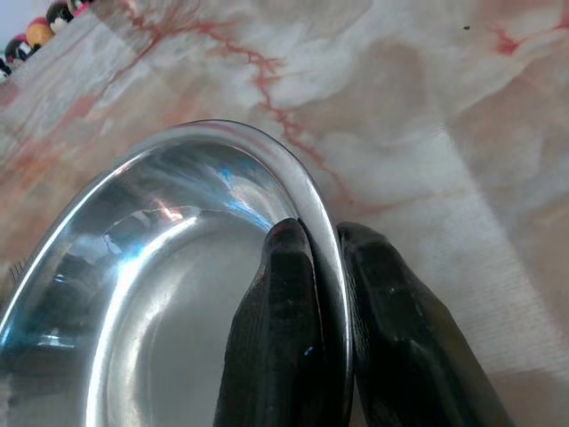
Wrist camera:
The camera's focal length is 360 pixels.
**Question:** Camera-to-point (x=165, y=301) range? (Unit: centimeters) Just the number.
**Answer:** 16.5

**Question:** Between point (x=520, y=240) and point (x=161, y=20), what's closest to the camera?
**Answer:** point (x=520, y=240)

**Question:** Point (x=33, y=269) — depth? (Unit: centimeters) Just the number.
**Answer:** 16.5

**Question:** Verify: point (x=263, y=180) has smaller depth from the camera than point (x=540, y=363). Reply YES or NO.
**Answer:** NO

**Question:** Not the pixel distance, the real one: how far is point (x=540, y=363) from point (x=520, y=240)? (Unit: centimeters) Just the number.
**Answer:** 3.4

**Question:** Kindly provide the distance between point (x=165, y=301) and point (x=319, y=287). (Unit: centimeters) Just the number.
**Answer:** 10.9

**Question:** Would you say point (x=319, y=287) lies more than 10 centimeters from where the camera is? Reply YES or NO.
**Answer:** NO

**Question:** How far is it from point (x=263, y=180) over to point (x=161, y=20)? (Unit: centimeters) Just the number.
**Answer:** 31.9

